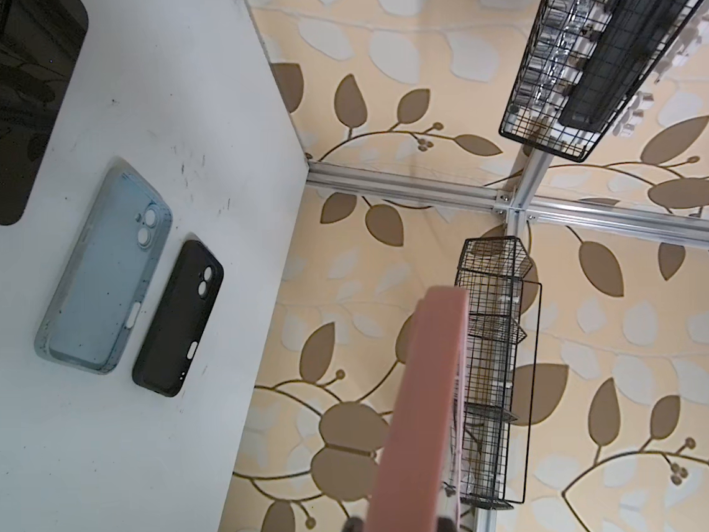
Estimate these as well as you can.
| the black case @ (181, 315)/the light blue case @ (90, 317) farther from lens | black case |
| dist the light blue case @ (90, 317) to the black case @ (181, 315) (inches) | 5 |
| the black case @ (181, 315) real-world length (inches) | 6 |
